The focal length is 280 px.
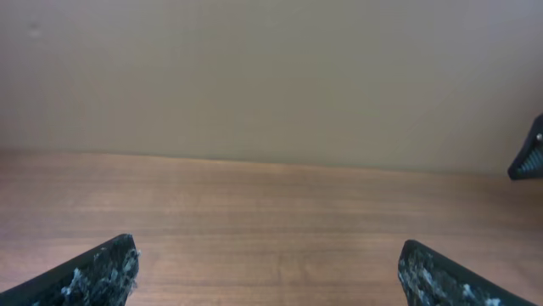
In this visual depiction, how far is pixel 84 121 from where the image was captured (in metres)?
0.583

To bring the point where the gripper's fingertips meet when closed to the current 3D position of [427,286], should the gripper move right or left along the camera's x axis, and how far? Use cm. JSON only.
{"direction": "right", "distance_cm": 4.7}

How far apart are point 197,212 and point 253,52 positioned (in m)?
0.326

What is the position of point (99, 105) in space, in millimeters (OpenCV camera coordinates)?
(-361, -101, 571)

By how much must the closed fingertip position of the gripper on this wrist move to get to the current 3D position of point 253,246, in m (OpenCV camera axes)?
(-0.026, 0.102, 0.307)

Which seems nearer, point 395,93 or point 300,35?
point 300,35

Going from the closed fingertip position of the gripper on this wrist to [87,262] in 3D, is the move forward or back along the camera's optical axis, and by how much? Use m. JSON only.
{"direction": "back", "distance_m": 0.024}

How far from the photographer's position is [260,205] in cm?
49.5

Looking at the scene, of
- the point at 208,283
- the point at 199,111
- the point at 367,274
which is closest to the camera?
the point at 208,283

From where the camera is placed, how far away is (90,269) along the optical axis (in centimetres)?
7.1

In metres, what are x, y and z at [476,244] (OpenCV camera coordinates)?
(0.347, 0.153, 0.461)

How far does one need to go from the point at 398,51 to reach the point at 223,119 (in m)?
0.398

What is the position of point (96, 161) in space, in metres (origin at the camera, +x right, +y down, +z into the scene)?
(-0.367, 0.017, 0.570)

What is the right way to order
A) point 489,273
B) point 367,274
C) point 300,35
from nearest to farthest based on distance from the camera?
point 367,274 < point 489,273 < point 300,35

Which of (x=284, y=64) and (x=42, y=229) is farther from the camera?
(x=284, y=64)

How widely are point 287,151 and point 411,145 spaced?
0.308m

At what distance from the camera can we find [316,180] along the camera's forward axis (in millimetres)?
598

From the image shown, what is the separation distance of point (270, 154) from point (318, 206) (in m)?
0.195

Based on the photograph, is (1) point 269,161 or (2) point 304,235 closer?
(2) point 304,235

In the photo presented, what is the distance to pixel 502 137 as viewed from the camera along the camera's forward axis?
685 millimetres

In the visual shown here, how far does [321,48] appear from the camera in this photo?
21.96 inches

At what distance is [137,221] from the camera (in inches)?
16.64

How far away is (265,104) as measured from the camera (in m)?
0.601

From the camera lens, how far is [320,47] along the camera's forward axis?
0.557m

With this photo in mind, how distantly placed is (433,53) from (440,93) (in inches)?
3.77

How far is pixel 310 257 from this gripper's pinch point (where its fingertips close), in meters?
0.326

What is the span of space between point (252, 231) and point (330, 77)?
35.9 cm
